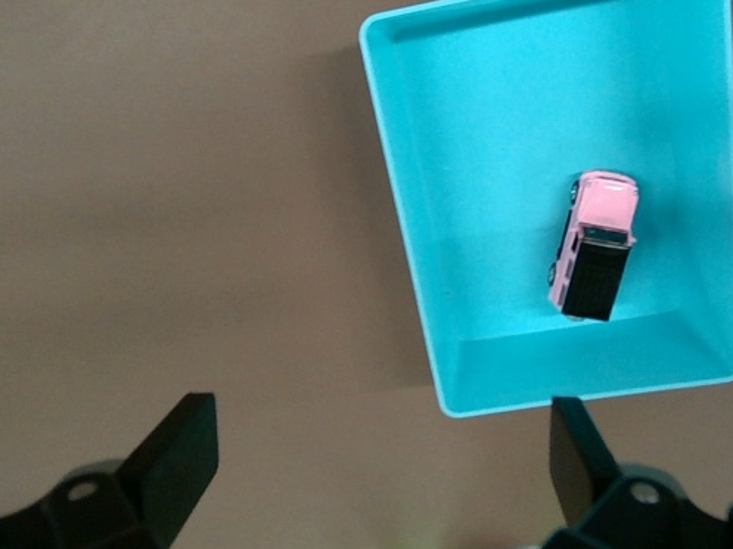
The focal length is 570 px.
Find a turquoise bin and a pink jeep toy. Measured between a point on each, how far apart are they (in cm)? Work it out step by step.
Turquoise bin: at (513, 89), depth ≈ 48.6 cm
Pink jeep toy: at (586, 273), depth ≈ 47.4 cm
Gap in the image plane ≈ 16.6 cm
Depth gap = 48.6 - 47.4 = 1.2 cm
Distance = √(gap in the image plane² + depth gap²) = √(16.6² + 1.2²) = 16.6 cm
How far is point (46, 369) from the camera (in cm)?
59.0
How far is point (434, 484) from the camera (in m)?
0.61
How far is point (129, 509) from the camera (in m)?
0.10
